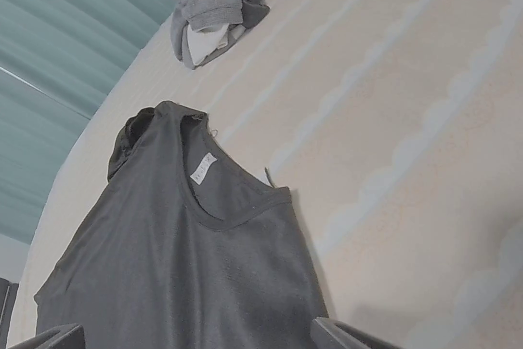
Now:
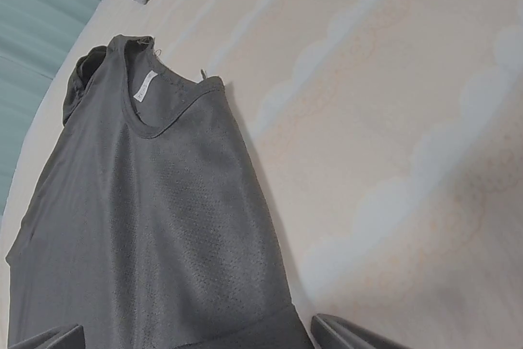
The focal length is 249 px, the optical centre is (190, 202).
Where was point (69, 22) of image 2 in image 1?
[105, 64]
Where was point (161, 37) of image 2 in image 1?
[215, 115]
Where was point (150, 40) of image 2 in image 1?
[204, 116]
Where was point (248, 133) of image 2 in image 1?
[315, 250]
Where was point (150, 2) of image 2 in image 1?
[199, 70]
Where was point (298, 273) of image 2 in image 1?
out of view
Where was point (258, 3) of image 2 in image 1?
[321, 105]
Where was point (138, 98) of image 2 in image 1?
[196, 179]
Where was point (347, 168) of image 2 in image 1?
[402, 301]
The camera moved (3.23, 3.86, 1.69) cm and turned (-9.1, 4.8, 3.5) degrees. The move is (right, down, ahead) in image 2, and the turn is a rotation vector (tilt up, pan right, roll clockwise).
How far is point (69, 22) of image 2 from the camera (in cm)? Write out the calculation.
Match in image 1: (105, 64)
Lens distortion: too large to triangulate
Depth by eye ≈ 122.4 cm
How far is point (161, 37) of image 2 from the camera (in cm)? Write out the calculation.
Match in image 1: (215, 115)
Lens distortion: too large to triangulate
Depth by eye ≈ 25.1 cm
